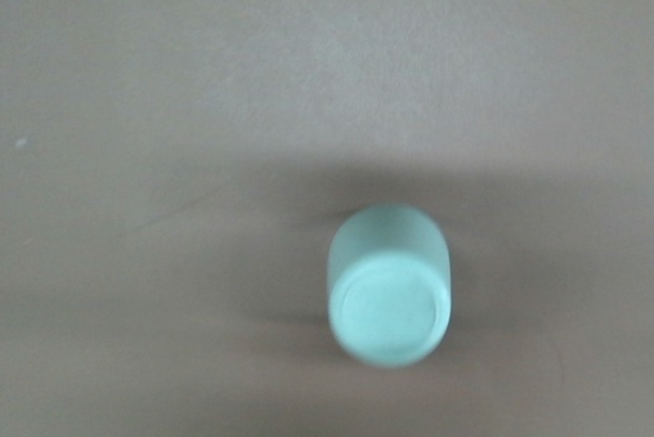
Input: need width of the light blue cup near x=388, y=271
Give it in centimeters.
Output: approximately 5.7 cm
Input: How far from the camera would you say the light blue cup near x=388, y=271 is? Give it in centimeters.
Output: approximately 22.8 cm
